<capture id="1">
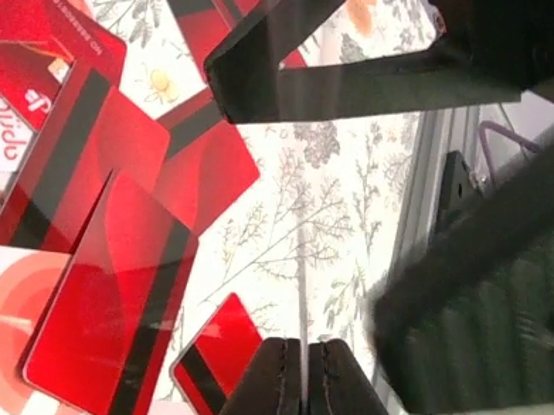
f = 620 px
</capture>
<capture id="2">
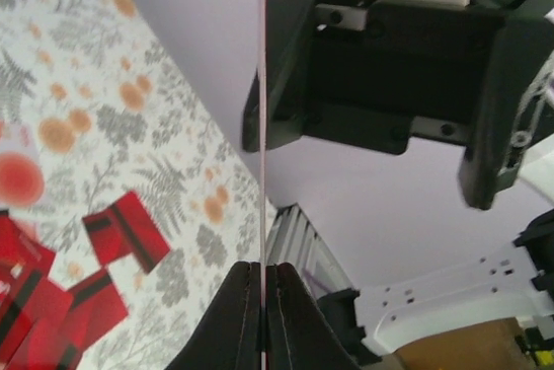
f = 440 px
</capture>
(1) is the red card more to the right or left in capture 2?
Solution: left
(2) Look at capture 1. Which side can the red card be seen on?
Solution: left
